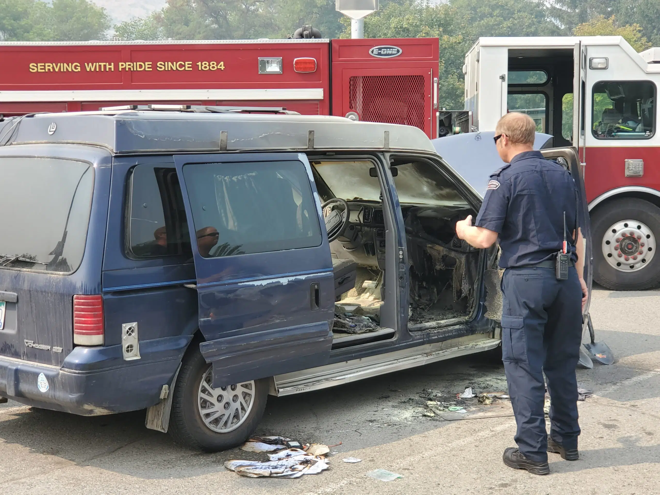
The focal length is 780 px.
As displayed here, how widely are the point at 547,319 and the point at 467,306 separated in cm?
189

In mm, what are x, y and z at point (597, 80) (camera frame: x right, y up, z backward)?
(3218, 2002, -9406)

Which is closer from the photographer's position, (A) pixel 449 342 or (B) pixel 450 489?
(B) pixel 450 489

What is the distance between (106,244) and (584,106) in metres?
7.18

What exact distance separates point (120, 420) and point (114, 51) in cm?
532

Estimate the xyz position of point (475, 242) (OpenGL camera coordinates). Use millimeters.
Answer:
(762, 28, -4102)

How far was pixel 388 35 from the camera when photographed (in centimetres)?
5228

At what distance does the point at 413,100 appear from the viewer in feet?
30.7

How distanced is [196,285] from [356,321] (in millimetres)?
1865

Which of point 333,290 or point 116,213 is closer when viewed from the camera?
point 116,213

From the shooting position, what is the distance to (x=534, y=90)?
424 inches

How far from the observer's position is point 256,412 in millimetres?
4531

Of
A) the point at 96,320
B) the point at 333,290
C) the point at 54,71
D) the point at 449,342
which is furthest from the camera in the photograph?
the point at 54,71

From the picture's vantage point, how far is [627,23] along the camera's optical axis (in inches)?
2825

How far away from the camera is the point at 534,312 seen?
4035mm

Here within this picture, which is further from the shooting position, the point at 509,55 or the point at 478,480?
the point at 509,55

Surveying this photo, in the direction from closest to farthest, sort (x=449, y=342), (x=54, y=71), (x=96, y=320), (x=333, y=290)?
(x=96, y=320), (x=333, y=290), (x=449, y=342), (x=54, y=71)

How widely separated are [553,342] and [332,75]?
576 centimetres

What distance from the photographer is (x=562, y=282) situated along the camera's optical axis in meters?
4.07

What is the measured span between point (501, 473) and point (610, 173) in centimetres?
631

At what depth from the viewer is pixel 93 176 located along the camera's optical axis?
155 inches

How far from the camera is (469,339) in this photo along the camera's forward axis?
5.90 metres

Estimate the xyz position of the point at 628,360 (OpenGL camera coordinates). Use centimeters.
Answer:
(244, -93, -641)
